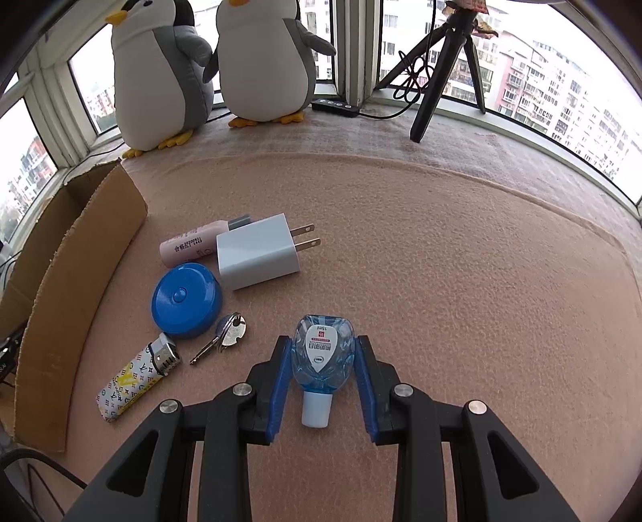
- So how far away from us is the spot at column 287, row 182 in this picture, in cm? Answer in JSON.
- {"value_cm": 20.2}
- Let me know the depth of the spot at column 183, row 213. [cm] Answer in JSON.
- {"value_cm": 19.2}
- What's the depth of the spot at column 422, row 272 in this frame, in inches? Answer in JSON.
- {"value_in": 6.0}
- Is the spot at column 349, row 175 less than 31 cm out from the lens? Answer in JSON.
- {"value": true}
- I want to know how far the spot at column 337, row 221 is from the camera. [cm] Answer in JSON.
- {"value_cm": 17.7}
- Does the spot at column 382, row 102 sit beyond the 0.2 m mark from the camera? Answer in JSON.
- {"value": true}
